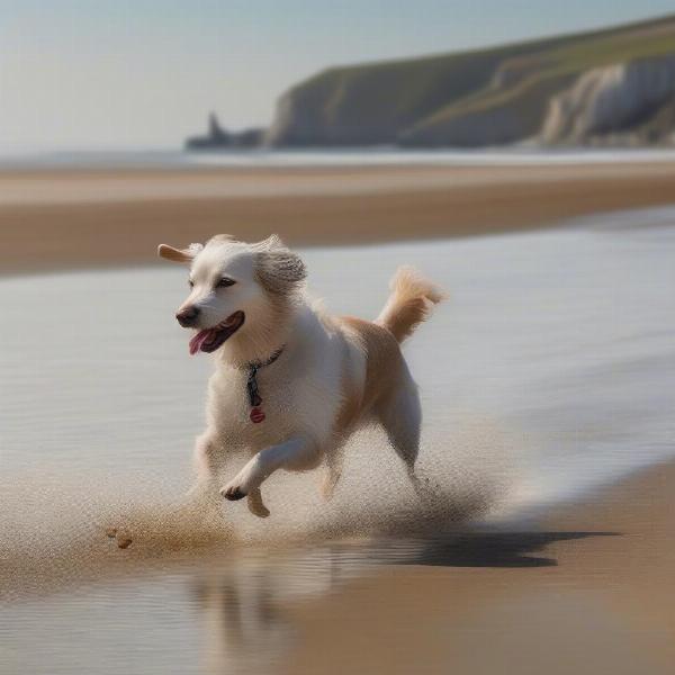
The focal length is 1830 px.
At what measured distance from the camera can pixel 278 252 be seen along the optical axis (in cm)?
692

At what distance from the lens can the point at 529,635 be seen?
17.4 ft

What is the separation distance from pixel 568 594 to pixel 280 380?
1567 millimetres

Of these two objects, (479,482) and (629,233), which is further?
(629,233)

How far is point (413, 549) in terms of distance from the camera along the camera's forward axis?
6.61 metres

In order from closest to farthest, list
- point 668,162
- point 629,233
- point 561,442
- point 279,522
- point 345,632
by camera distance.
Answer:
point 345,632 → point 279,522 → point 561,442 → point 629,233 → point 668,162

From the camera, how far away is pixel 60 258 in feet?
70.2

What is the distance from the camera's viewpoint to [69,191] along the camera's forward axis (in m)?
40.0

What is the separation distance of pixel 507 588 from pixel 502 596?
121 mm

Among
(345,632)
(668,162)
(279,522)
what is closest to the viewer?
(345,632)

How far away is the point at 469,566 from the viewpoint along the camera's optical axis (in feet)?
20.7

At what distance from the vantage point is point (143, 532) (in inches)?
267

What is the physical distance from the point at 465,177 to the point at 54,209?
675 inches

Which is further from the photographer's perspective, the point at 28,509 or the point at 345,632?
the point at 28,509

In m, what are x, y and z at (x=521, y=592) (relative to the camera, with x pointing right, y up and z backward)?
(0.59, -0.82, -5.87)

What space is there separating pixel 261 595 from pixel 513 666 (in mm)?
1164

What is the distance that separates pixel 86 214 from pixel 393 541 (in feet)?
77.9

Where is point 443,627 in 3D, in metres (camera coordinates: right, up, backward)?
(0.31, -0.86, -5.41)

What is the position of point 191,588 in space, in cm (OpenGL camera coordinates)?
(-48, -82, -599)

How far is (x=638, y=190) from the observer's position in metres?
35.7

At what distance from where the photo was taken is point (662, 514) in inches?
278

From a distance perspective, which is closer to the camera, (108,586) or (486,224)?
(108,586)

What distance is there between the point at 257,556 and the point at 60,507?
117 cm
